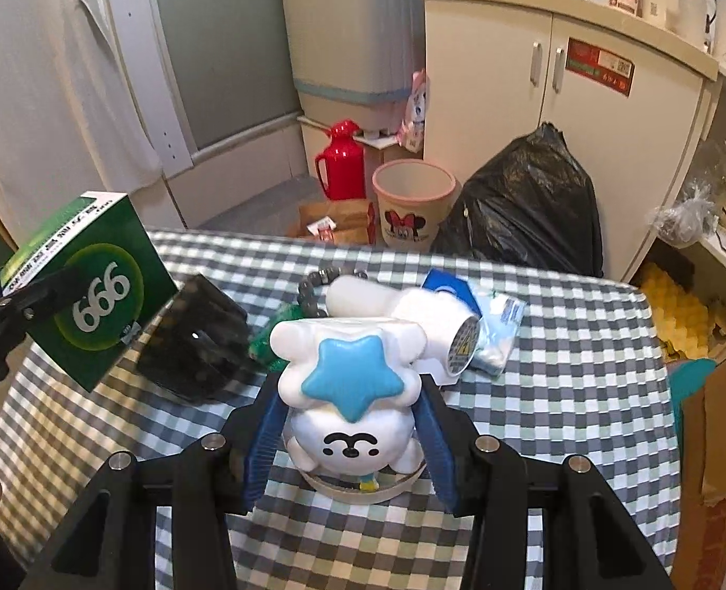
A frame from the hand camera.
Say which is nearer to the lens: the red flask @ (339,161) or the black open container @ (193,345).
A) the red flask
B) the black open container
B) the black open container
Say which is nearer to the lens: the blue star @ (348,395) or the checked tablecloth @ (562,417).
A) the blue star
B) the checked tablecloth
A) the blue star
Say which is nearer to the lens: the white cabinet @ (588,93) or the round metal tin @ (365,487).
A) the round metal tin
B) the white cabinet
A) the round metal tin
